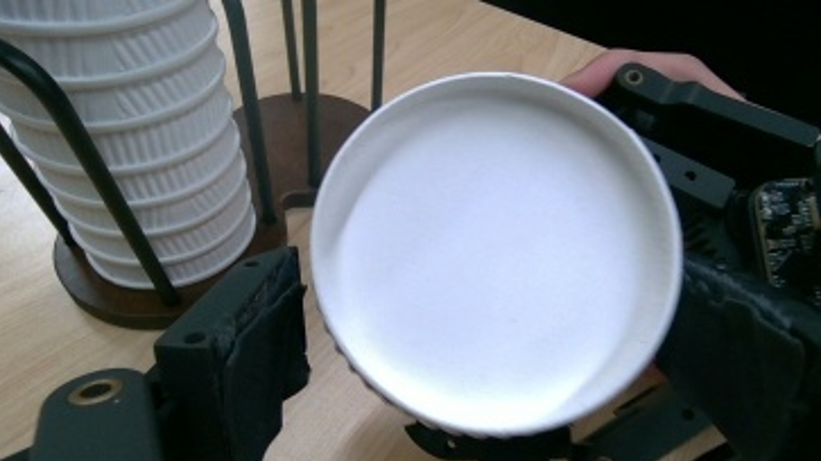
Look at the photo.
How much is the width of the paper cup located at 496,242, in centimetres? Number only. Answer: 5.9
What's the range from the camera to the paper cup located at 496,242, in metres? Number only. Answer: 0.083
